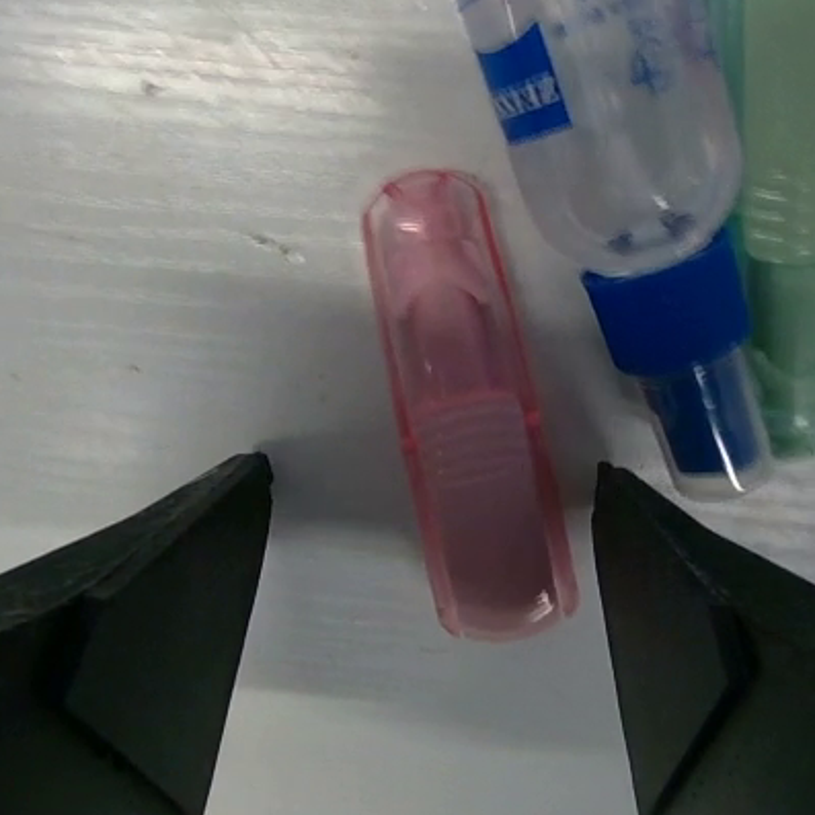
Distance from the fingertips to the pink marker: 2 centimeters.
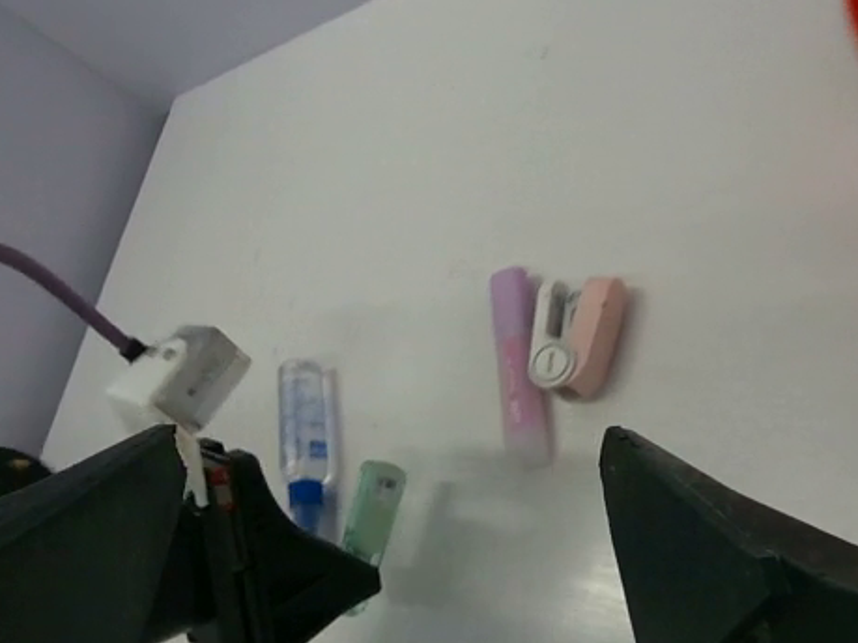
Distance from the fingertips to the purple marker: 26 centimeters.
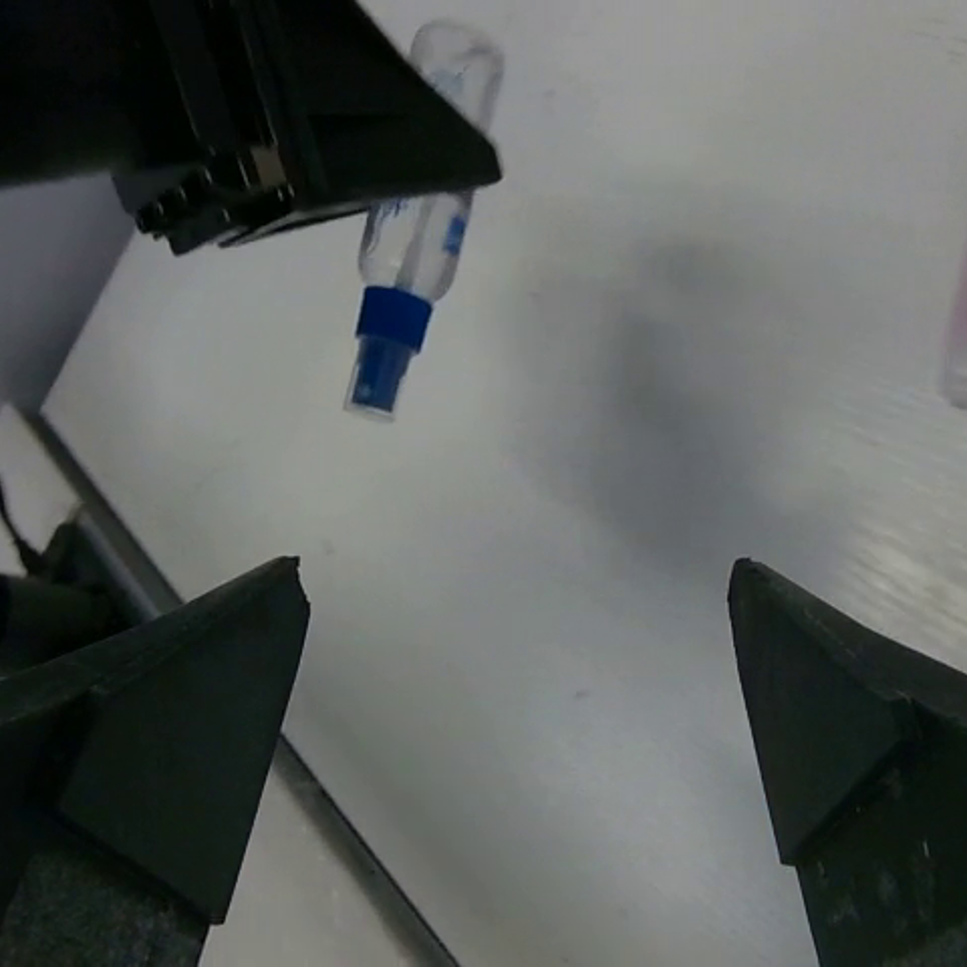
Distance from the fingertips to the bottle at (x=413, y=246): 14 centimeters.
